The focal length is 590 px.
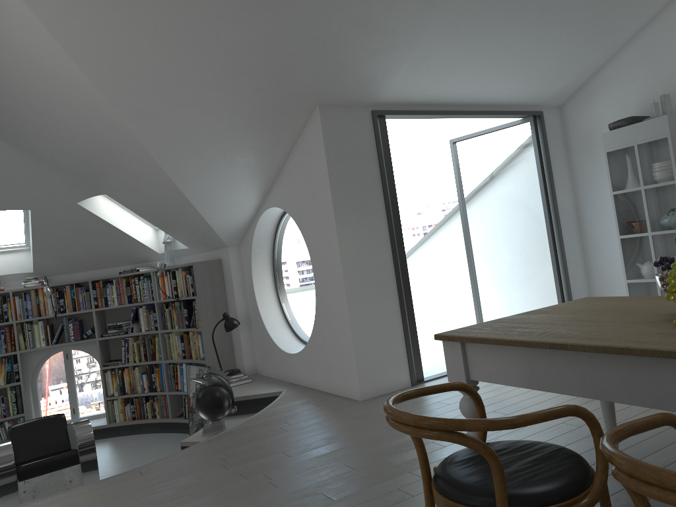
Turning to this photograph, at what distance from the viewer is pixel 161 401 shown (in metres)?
7.42

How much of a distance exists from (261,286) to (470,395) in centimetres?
468

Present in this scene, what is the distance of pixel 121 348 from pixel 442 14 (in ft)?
19.6

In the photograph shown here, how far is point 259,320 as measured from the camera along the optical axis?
6.43m

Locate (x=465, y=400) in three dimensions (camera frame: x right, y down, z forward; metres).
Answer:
(0.53, 0.68, 2.42)

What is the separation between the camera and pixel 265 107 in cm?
464

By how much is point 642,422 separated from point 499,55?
14.1 feet

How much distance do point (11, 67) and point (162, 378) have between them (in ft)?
14.6

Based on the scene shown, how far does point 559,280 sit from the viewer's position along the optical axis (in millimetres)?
6089

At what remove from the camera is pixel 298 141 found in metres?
5.21

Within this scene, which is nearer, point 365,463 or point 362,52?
point 365,463

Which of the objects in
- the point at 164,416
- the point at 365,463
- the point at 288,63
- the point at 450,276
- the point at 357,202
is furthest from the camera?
the point at 450,276

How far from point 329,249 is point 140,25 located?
7.43 feet

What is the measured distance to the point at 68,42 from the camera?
3463 mm

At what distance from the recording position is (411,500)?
2754 millimetres

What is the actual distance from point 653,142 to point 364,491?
25.2m

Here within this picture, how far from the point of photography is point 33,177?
20.8 ft

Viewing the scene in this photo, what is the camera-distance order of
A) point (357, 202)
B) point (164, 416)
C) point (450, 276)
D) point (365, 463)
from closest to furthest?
point (365, 463) < point (357, 202) < point (164, 416) < point (450, 276)

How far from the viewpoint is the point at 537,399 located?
4.10 m

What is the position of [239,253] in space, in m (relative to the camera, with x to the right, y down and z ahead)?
(-1.13, 0.21, 6.74)

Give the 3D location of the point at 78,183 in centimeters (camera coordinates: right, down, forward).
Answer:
(-281, -57, 635)

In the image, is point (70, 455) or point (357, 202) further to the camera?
point (70, 455)
